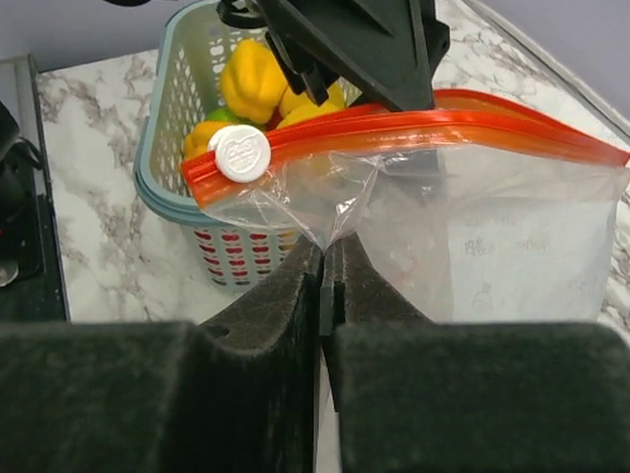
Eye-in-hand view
Prompt: What width must the gripper clear to close on the white slider at <238, 154>? Use mm. Leave out the unit.
Response: 15

Prompt: Which is nearer to us in this shot, the basket at <173, 196> or the white slider at <238, 154>?
Response: white slider

